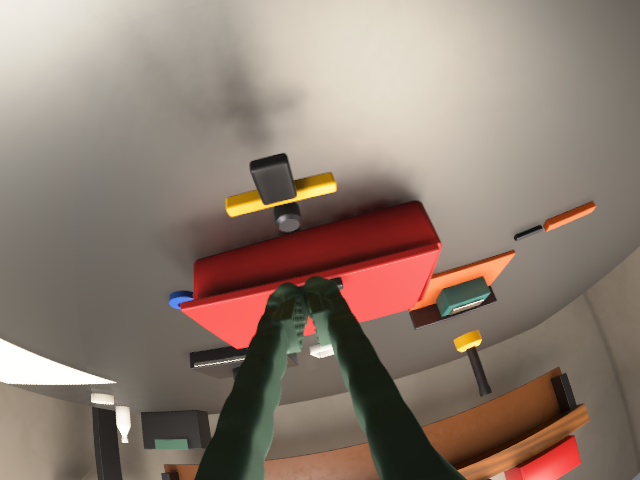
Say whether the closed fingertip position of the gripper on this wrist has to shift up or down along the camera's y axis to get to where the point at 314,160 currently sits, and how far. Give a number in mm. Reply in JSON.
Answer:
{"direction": "up", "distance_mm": 88}

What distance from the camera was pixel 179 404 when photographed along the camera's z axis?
1.16m

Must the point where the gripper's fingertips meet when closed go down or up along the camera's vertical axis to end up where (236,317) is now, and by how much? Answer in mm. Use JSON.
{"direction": "down", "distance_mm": 33}

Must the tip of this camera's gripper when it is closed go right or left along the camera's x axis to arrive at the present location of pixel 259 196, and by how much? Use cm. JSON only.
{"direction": "left", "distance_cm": 2.4}

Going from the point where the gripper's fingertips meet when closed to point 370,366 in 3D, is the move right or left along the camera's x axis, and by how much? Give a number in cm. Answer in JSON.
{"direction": "right", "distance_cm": 2.3}

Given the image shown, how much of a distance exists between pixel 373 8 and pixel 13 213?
295mm

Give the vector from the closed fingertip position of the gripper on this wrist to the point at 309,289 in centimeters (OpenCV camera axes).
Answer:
(0.3, -0.9, -1.2)

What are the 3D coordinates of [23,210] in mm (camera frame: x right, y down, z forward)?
(-236, -23, 169)

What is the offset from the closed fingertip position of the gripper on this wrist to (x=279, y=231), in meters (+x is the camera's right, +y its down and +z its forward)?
(-0.027, -0.041, 0.099)

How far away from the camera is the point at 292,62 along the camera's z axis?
0.15 metres

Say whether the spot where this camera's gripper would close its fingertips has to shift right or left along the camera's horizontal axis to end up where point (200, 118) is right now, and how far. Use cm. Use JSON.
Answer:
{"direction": "left", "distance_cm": 6.1}

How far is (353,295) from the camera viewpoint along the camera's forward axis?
26.8cm

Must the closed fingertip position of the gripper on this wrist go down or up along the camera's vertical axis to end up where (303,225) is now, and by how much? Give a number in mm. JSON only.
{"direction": "up", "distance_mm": 47}

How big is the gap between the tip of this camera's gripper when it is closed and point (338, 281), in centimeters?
6.2

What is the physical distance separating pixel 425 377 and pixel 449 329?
1.50 metres

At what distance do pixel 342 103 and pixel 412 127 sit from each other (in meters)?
0.06

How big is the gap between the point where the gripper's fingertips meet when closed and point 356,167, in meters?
0.11

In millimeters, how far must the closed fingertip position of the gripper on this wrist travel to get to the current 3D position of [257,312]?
102

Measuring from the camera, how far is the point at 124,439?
1.02m

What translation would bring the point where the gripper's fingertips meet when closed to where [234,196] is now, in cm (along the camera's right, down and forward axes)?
(-3.8, -5.7, -0.7)
